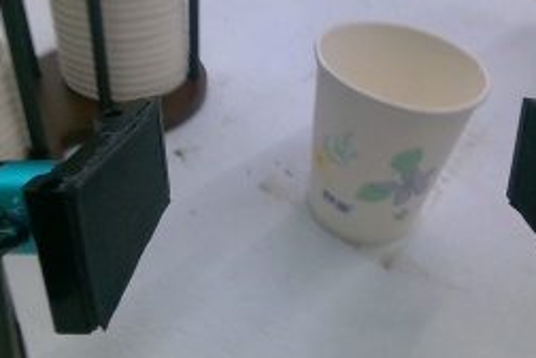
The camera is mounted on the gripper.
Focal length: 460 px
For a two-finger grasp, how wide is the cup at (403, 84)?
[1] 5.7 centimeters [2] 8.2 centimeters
[1]
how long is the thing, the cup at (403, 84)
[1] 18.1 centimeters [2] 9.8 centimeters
[2]
